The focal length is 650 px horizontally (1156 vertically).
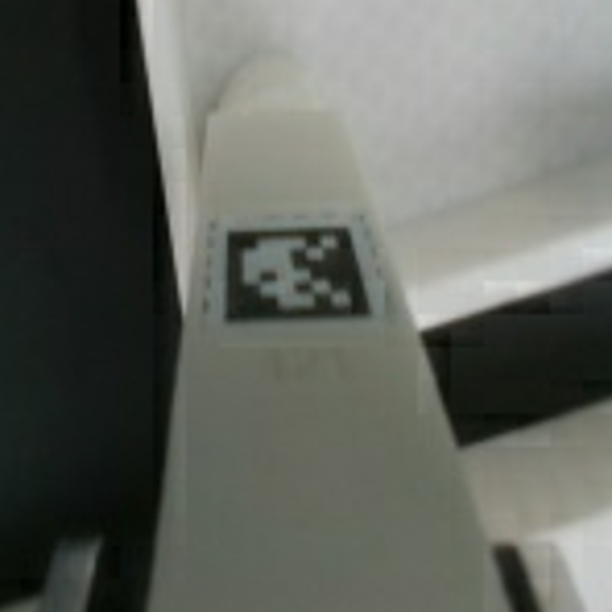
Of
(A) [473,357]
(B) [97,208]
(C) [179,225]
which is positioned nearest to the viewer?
(C) [179,225]

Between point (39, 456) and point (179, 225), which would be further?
point (39, 456)

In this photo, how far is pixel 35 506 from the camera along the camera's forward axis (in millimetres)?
199

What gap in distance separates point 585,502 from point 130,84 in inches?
5.51

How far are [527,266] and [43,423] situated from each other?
138 millimetres

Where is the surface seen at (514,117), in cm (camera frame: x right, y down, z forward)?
(5.8, -3.0, 18.5)

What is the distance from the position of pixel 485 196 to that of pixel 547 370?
39 mm

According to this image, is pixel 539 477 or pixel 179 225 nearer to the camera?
pixel 179 225

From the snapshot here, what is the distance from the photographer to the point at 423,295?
166 millimetres

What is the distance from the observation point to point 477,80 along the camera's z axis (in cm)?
18.2

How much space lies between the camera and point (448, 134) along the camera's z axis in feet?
0.60

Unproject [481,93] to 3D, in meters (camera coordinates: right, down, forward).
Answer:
(0.048, -0.033, 0.183)

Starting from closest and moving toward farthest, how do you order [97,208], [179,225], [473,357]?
[179,225], [97,208], [473,357]

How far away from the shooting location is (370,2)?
174mm

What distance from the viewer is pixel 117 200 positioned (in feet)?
0.59

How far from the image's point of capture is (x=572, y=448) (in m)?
0.20

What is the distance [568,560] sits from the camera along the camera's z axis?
18.4cm

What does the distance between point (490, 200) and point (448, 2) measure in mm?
34

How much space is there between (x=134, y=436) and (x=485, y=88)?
0.12m

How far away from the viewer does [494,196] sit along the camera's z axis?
7.42 inches

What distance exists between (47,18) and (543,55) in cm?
13.4

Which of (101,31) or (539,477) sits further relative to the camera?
(539,477)

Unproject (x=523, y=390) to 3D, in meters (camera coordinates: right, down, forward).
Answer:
(0.066, 0.014, 0.206)
